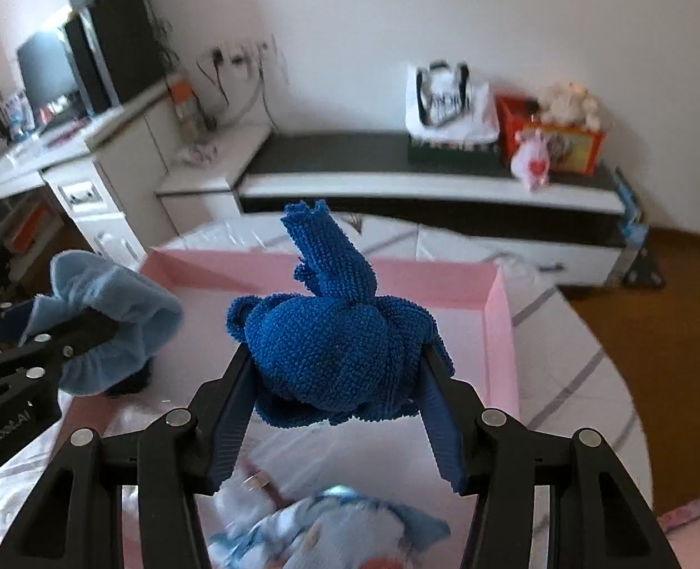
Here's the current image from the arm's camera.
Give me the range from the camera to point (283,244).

About 31.7 centimetres

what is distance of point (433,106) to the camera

About 92.6 centimetres

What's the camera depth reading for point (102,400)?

About 20.2 centimetres

